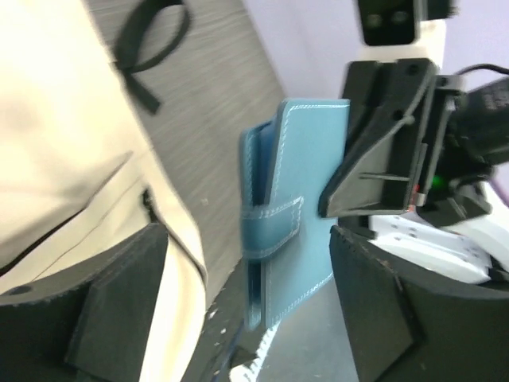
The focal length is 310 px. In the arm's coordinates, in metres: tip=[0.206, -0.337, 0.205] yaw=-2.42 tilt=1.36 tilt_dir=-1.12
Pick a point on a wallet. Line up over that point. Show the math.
Wallet: at (298, 224)
Spot straight below the gripper: (248, 230)
Error right in the picture: about 0.013 m
Error up in the picture: about 0.003 m
Picture right, in the arm's axes = (cos(yaw), sin(yaw)) = (cos(-2.42), sin(-2.42)) = (-0.751, -0.661)
Picture up, in the arm's axes = (-sin(yaw), cos(yaw)) = (0.661, -0.751)
Move = error right * picture right + error up * picture up = 0.013 * (-0.751, -0.661) + 0.003 * (0.661, -0.751) = (-0.008, -0.011) m
Target = tip + move = (0.206, -0.337) + (-0.008, -0.011) = (0.198, -0.348) m
Length of the move = sqrt((-0.008)^2 + (-0.011)^2) = 0.014 m
Already lined up (within 0.02 m)? 0.014 < 0.02, so yes
